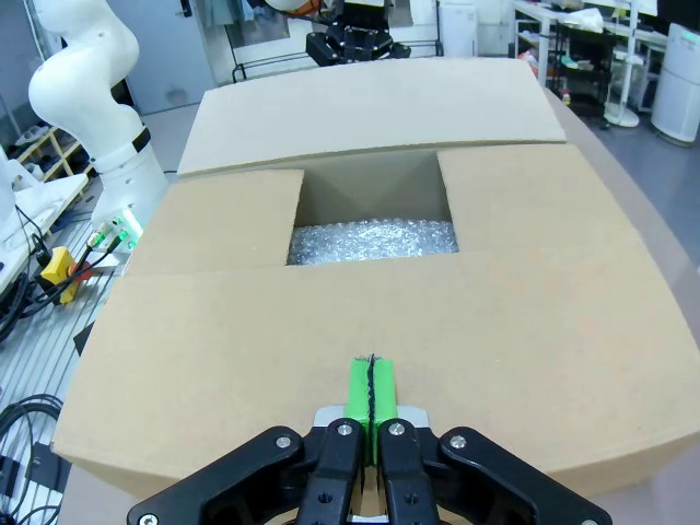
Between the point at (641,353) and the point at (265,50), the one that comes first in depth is the point at (641,353).
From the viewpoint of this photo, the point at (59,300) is 23.7 in away.
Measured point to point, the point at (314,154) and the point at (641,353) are 10.6 in apart.
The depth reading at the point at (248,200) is 11.2 in.
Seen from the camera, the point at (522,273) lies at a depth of 7.7 in.
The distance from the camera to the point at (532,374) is 6.1 in.
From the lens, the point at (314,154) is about 12.4 in away.
